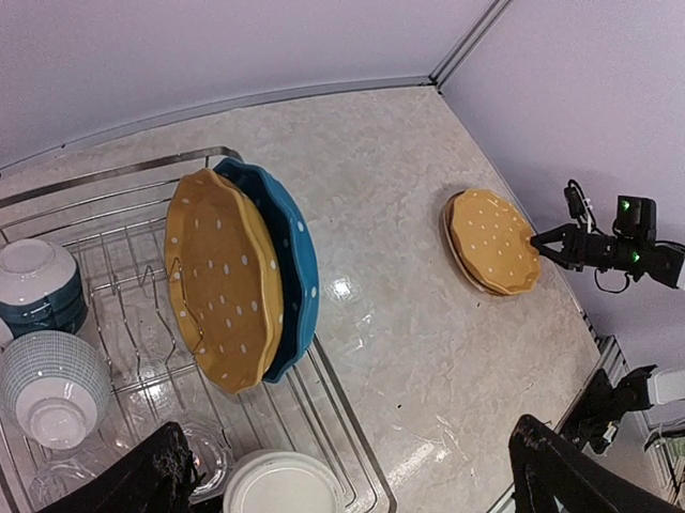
Operator: If the yellow plate at (222,269) slid sideways at a constant speed, which way, right or left, would get it out of the photo sooner?
Robot: Left.
Operator: Imagine wiping the image blank with a sideways stroke beginning at the right border. Does the dish rack at (105,214) vanish ahead of the centre point?
Robot: No.
